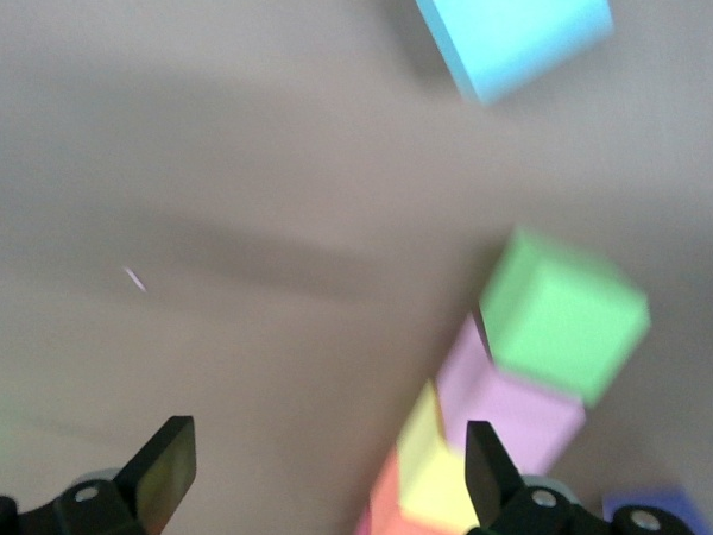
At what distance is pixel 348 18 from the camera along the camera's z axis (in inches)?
9.81

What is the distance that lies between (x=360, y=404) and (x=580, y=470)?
0.577 feet

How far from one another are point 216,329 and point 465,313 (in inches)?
6.83

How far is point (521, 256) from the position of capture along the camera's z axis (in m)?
0.27

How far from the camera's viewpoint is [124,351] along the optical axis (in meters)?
0.34

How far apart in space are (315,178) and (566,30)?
153 mm

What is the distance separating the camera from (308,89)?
264mm

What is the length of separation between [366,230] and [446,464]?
155 millimetres

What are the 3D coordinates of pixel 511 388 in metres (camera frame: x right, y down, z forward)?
(0.084, 0.065, 0.247)

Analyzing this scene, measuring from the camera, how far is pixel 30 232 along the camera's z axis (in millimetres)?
313

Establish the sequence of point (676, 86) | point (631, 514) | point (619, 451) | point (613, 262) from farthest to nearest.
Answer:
point (619, 451) → point (613, 262) → point (676, 86) → point (631, 514)

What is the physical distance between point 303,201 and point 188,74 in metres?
0.10

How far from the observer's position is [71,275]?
322 mm

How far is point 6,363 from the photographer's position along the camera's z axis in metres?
0.35

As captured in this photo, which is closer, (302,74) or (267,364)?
(302,74)

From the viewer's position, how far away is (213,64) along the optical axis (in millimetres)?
264

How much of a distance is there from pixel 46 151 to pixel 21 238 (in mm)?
67

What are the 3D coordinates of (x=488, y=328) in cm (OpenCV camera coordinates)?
(7.9, 3.6, 27.2)

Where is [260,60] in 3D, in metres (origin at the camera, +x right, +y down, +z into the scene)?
(-0.054, -0.118, 0.261)

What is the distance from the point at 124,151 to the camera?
28.7 centimetres

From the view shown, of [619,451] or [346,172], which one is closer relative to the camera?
[346,172]

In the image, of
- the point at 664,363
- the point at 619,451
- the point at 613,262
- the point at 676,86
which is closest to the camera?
the point at 676,86

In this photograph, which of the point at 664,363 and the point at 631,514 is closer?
the point at 631,514
